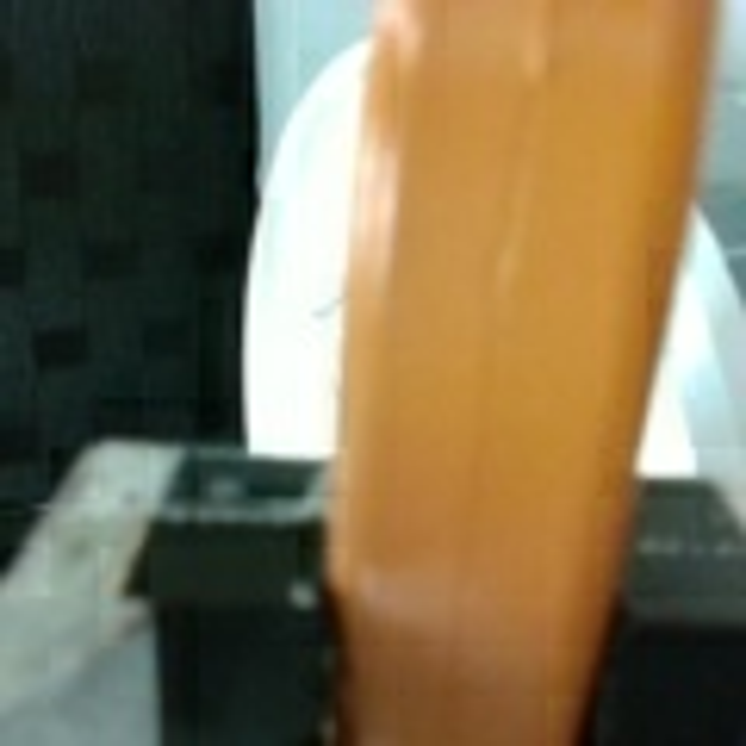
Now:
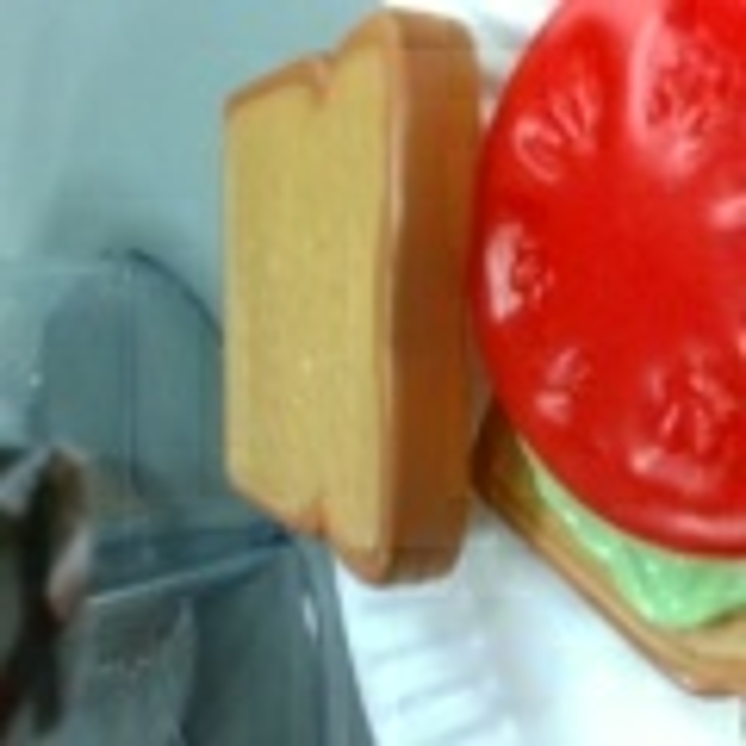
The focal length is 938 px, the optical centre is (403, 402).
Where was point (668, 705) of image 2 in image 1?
out of view
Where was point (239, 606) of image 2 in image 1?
out of view
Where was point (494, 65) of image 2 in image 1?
out of view
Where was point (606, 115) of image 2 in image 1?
out of view
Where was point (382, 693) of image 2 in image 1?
out of view
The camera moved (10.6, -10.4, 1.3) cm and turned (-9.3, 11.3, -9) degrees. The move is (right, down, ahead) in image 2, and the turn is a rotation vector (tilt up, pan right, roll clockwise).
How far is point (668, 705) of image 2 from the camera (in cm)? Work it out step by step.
Match in image 1: out of view, so can't triangulate
Depth ≈ 13.9 cm
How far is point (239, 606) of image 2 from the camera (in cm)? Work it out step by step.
Match in image 1: out of view, so can't triangulate
Depth ≈ 25.4 cm
